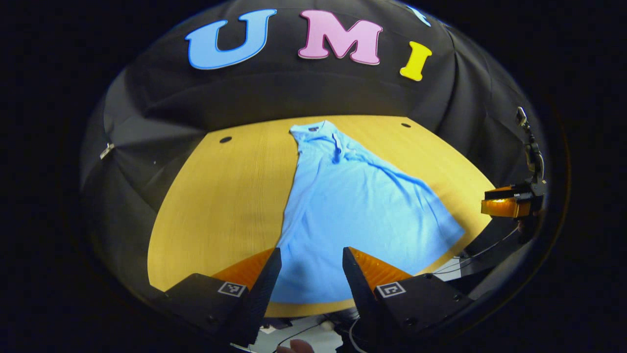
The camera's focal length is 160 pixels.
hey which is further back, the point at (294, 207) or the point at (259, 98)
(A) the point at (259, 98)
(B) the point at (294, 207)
A
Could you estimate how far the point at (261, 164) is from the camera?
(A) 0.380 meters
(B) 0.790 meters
A
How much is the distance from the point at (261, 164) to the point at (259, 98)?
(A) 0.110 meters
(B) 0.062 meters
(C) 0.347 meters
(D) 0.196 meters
C
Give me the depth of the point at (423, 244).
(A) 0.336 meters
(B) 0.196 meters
B
